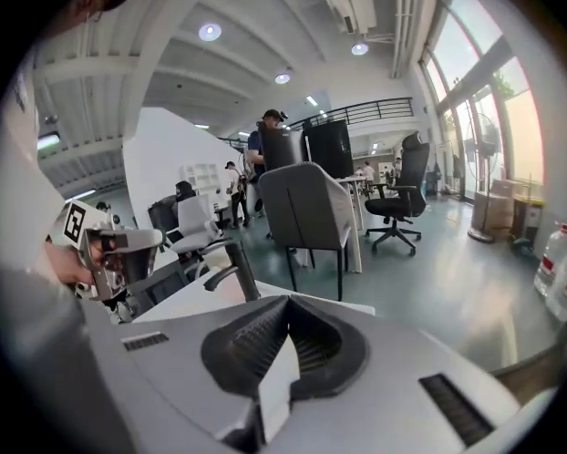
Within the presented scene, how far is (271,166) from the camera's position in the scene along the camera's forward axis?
0.981 metres

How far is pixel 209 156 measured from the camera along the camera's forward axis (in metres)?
3.447

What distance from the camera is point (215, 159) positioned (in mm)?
3618

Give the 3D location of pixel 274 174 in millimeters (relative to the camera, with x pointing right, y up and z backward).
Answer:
(-38, 226, -572)

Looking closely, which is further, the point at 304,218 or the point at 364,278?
the point at 364,278

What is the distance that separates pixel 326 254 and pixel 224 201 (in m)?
3.337

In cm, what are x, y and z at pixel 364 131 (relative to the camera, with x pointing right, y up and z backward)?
(290.7, 350.5, -397.6)

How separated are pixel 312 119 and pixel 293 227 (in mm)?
6589

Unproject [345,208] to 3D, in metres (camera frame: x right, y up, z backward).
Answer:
(0.274, 0.083, -0.568)

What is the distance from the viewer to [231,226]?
136.52 inches

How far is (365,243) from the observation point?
1383mm

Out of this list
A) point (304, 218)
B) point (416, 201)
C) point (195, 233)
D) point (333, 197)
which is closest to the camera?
point (333, 197)

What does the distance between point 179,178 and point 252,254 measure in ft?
9.281

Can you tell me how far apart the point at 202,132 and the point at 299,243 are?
14.728 ft

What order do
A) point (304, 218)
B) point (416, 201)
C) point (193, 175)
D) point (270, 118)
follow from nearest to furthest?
point (304, 218), point (416, 201), point (270, 118), point (193, 175)

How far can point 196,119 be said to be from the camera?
5491 millimetres

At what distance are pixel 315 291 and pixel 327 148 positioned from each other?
3.711 feet

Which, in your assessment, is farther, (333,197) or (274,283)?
(274,283)

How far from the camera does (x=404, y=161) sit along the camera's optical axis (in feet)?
3.628

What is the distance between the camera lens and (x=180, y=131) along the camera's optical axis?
8.841 feet

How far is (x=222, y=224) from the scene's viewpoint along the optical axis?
1979mm

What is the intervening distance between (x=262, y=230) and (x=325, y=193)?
229.5 centimetres

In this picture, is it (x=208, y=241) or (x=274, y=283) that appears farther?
(x=208, y=241)
